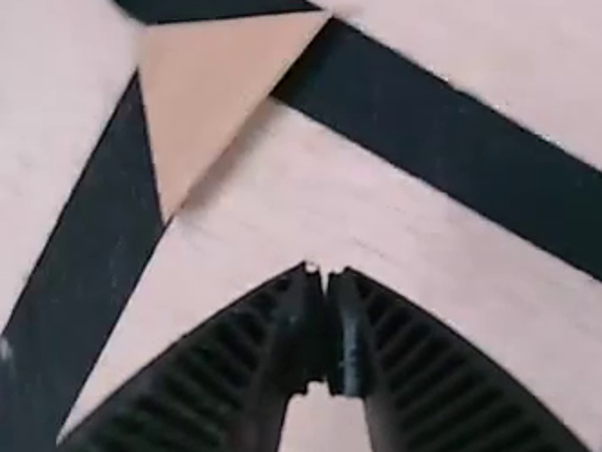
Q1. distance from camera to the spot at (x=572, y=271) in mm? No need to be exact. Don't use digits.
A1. one hundred sixty millimetres

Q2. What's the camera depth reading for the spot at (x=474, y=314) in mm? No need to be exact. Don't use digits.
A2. one hundred sixty-three millimetres

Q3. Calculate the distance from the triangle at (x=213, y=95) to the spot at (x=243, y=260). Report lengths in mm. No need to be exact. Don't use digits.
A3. thirty-two millimetres

